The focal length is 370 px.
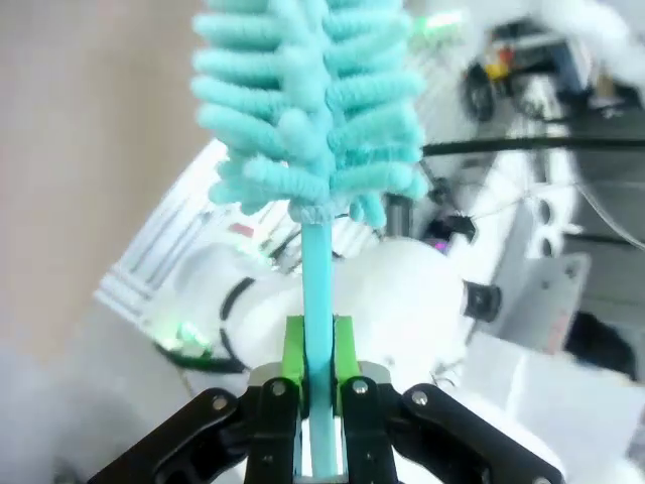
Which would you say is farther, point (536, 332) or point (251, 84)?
point (536, 332)

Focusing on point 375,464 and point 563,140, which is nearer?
point 375,464

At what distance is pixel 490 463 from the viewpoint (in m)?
0.075

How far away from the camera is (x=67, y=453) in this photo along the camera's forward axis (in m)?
1.019

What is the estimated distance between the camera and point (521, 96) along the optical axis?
91.5cm

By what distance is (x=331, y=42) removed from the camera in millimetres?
91

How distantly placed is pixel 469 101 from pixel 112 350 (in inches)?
56.01

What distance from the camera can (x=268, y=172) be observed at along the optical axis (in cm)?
9.3

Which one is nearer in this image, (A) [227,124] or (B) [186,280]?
(A) [227,124]

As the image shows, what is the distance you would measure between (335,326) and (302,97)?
8.5cm

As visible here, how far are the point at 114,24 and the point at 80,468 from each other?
5.083ft

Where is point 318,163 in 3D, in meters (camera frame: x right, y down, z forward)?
(-0.001, -0.023, 0.099)

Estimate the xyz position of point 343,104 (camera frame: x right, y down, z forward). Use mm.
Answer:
(6, -40, 96)

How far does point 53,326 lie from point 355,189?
0.386m

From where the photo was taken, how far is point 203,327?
0.508 meters

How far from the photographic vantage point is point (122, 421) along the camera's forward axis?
45.78 inches

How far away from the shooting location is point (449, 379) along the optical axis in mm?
775

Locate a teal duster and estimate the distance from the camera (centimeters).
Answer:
(306, 100), 9.0 centimeters
